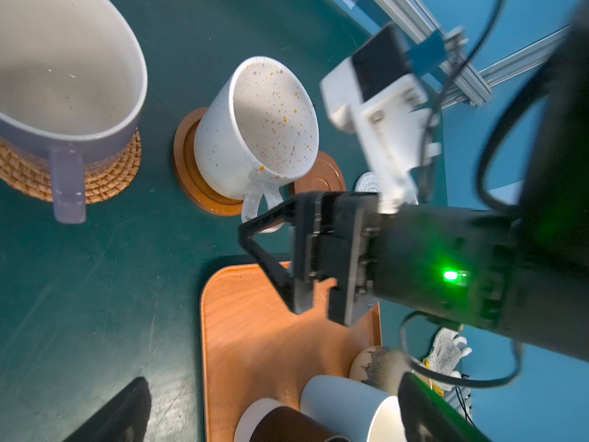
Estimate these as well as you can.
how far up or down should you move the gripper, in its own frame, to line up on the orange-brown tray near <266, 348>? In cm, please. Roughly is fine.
15 centimetres down
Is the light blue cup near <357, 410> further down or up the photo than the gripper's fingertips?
Down
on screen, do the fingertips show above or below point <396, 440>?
Above
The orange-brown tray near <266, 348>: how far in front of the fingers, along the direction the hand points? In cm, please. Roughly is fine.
Roughly 15 centimetres
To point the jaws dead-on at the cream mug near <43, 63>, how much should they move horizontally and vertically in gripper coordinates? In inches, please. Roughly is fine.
6 inches to the left / 5 inches up
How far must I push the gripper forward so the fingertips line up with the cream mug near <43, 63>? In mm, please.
Roughly 150 millimetres
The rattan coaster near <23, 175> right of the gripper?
No
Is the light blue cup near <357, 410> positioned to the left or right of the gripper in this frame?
Right
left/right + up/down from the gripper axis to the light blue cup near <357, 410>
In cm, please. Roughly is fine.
9 centimetres to the right / 17 centimetres down
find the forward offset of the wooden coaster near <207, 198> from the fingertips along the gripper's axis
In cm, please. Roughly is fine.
Roughly 18 centimetres
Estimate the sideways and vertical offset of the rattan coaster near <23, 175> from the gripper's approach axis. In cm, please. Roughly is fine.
17 centimetres to the left / 5 centimetres up
